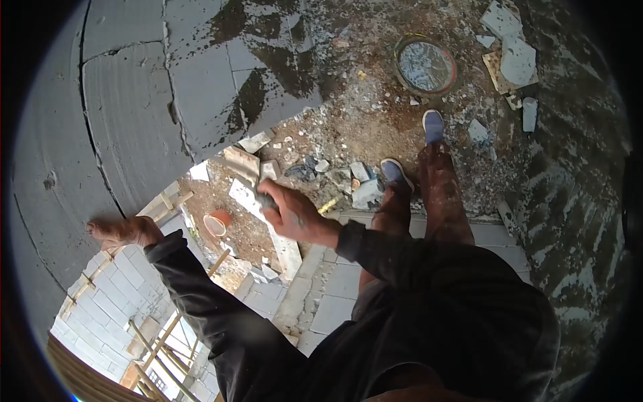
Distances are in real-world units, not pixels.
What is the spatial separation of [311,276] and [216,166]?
1.172 meters

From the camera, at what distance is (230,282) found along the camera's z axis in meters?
2.778

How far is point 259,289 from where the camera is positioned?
2192mm

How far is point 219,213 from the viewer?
1.703 metres

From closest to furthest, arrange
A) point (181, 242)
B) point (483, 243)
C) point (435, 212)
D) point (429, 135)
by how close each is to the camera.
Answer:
1. point (181, 242)
2. point (435, 212)
3. point (429, 135)
4. point (483, 243)

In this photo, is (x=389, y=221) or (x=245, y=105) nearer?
(x=245, y=105)

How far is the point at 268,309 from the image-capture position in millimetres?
1922

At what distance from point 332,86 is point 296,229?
90.7 centimetres

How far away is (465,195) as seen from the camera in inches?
41.85

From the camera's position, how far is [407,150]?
103.5 centimetres

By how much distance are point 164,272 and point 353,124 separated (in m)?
1.064

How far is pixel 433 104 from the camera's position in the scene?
83.9cm

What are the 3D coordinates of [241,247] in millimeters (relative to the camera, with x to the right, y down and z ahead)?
(-887, 476, 2041)

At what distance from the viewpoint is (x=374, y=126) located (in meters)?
1.024

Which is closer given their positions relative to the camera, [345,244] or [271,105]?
[345,244]

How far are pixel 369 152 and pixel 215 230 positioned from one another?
153.2cm

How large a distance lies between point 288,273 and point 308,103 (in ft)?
4.835

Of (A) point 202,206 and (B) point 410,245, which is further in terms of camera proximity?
(A) point 202,206

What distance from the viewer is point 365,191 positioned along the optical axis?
47.87 inches

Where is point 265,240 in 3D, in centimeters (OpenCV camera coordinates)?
(-54.8, 34.5, 182.1)

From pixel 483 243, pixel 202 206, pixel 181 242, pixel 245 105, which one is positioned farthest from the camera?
pixel 202 206

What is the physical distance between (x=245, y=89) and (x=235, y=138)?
15.2 centimetres

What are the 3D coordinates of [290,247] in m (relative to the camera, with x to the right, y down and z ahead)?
(-0.292, 0.379, 1.718)
